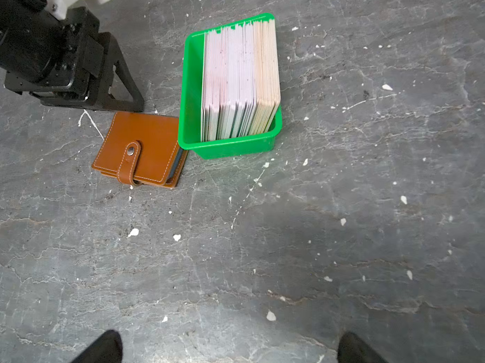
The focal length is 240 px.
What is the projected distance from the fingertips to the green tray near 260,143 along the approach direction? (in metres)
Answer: 0.158 m.
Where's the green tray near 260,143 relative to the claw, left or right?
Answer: Right.
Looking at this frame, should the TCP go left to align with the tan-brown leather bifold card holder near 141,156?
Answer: Yes.
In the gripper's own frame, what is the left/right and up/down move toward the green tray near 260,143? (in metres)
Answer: 0.030 m right, then 0.041 m up.
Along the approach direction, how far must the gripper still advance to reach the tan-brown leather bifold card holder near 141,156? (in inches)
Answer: 7.6 in.
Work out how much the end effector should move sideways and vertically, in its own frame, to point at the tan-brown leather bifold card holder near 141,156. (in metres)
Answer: 0.094 m left, then 0.020 m up.
